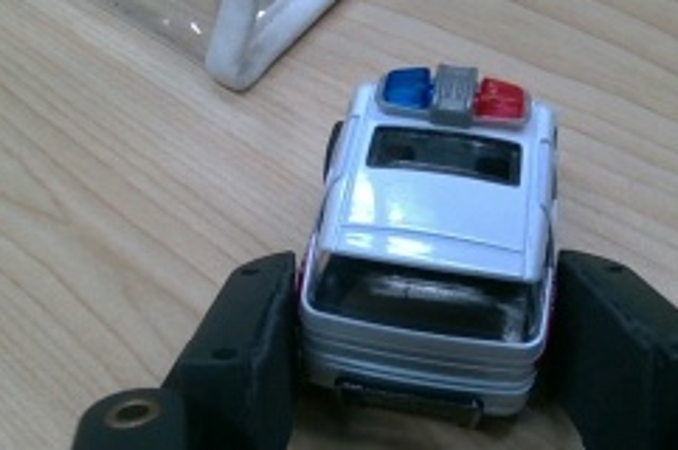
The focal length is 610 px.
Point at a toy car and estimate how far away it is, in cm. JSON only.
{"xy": [429, 262], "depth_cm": 7.9}
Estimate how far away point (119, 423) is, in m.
0.064
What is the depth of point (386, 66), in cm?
15.1
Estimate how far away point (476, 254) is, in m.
0.079
